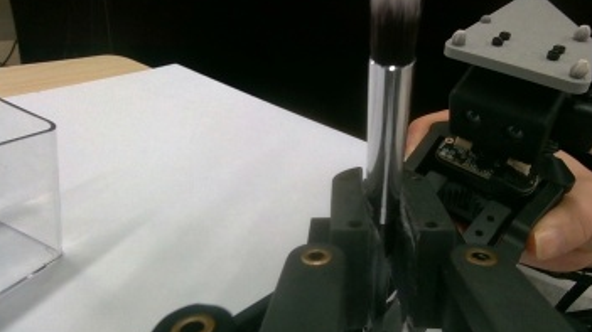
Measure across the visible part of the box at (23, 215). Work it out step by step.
True size ≈ 8.9 cm
Edge pixels: (23, 110), (23, 280)
Size in pixels = 280 − 110 = 170 px
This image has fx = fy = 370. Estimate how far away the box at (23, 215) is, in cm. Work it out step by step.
Distance = focal length × true size ÷ size in pixels = 370 × 8.9 ÷ 170 = 19.4 cm
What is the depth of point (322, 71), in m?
1.039
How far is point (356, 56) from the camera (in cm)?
98.7
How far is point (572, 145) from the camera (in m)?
0.146
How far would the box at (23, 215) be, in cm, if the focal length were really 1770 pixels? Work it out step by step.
Distance = focal length × true size ÷ size in pixels = 1770 × 8.9 ÷ 170 = 92.7 cm
